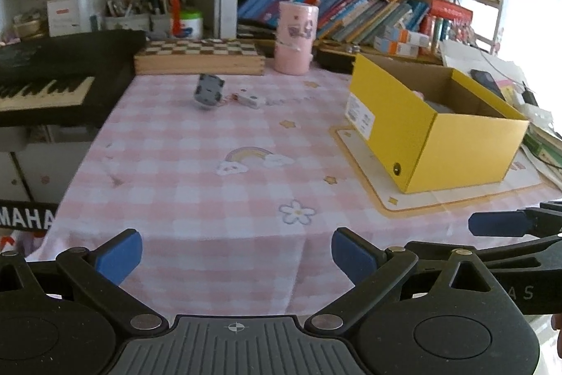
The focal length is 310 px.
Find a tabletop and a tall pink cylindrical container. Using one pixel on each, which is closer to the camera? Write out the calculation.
Tabletop: pixel (195, 161), depth ≈ 38.9 cm
Tall pink cylindrical container: pixel (297, 37), depth ≈ 62.3 cm
Comparison: 38.9 < 62.3
Closer: tabletop
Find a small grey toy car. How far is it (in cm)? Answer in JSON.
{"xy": [209, 90], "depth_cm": 48.8}
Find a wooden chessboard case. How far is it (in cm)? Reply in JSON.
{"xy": [199, 60], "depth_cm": 62.7}
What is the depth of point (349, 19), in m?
0.806
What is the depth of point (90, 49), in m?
0.653
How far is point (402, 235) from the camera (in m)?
0.311
